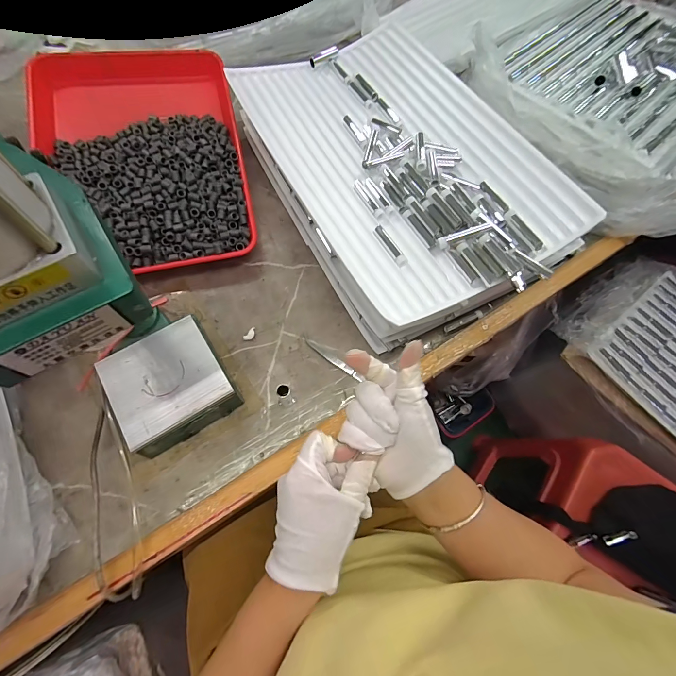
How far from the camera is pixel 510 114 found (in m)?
0.54

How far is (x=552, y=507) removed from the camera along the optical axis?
1.965 ft

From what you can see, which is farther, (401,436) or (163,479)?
(163,479)

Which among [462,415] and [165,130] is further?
[462,415]

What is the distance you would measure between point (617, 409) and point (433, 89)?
2.272 feet

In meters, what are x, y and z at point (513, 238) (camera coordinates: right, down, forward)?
(0.228, -0.130, 0.447)

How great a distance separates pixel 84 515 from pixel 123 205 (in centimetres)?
41.8

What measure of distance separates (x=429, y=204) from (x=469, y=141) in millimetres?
146

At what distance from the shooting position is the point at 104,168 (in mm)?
534

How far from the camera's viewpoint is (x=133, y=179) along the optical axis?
52.5 centimetres

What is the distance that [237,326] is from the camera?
0.49 metres

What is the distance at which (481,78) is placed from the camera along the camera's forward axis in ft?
1.84

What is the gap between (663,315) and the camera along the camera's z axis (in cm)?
74.7

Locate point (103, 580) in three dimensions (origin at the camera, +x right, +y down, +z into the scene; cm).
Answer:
(-22.4, 23.2, 32.9)

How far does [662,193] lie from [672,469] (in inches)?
20.29

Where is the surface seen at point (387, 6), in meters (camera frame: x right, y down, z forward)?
(0.120, -0.808, 0.839)

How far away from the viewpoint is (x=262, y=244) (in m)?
0.55

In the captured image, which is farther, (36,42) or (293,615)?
(36,42)

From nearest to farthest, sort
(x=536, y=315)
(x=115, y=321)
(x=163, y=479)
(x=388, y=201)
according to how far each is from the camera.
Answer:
(x=115, y=321), (x=163, y=479), (x=388, y=201), (x=536, y=315)

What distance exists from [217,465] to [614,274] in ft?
3.00

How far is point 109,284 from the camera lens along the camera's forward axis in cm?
21.3

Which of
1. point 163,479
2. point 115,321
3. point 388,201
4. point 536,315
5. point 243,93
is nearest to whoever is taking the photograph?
point 115,321

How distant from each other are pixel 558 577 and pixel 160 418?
419 mm
